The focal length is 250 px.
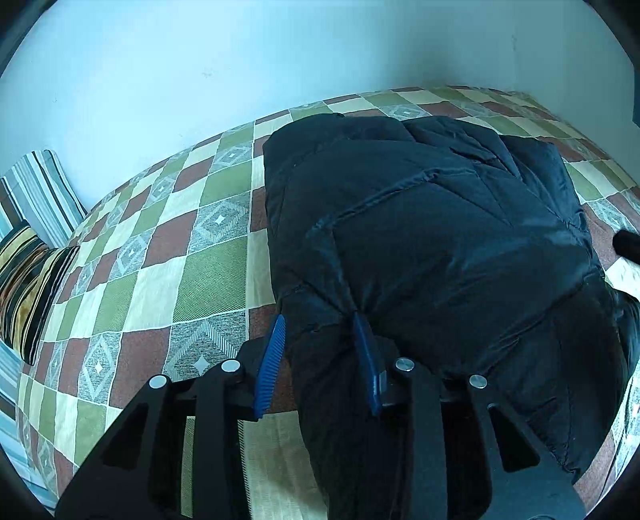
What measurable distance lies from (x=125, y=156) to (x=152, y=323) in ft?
2.508

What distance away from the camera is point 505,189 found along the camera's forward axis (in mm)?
119

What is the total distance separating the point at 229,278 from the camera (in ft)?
0.859

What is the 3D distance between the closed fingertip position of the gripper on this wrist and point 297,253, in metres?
0.041

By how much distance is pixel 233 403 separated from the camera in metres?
0.061

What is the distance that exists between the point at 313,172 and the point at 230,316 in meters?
0.158

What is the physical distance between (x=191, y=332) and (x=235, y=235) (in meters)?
0.137

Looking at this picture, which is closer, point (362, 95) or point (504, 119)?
point (504, 119)

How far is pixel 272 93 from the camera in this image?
59.0 cm

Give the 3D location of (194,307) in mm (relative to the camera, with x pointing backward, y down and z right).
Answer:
(-245, 55, -140)

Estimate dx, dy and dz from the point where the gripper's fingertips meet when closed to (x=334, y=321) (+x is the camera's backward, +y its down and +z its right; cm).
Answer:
(1.6, -0.5, 0.7)

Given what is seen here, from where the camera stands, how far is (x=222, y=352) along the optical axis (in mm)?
204

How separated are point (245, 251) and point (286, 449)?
21.5 cm

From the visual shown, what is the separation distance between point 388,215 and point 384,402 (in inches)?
3.78

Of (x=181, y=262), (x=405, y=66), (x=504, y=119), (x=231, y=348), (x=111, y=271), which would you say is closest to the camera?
(x=231, y=348)

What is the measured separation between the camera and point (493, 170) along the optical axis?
13.0 cm

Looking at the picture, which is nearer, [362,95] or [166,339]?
[166,339]

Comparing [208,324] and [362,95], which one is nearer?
[208,324]

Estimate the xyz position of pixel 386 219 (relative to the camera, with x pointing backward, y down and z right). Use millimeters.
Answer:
(-129, -21, 35)

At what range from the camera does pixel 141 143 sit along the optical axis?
23.86 inches

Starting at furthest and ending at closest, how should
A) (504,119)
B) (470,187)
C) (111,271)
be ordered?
(504,119)
(111,271)
(470,187)

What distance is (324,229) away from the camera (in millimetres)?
138

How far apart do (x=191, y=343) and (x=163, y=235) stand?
0.754ft

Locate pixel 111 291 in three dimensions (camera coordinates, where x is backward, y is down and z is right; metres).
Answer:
(-0.298, 0.054, -0.346)

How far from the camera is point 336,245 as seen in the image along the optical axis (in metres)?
0.132

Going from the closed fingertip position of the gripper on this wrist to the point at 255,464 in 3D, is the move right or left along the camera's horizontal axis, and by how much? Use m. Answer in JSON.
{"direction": "left", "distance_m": 0.046}

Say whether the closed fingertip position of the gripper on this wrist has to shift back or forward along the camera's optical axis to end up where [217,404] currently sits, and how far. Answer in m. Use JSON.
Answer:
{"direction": "back", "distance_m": 0.076}
